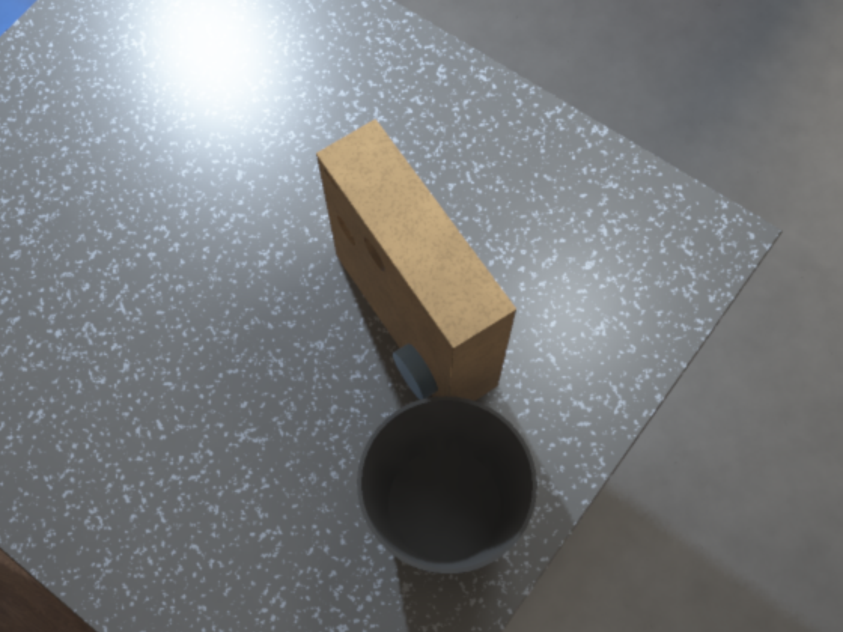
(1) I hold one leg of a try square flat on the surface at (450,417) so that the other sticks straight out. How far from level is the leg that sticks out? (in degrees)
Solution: 10 deg.
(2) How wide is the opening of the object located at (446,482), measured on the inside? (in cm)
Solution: 14.3 cm.
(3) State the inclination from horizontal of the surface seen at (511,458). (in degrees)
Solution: 80 deg.
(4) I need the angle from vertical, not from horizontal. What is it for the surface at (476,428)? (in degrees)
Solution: 11 deg.
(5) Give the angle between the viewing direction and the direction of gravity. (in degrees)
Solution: 21 deg.
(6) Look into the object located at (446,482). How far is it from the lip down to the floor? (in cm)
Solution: 10.1 cm.
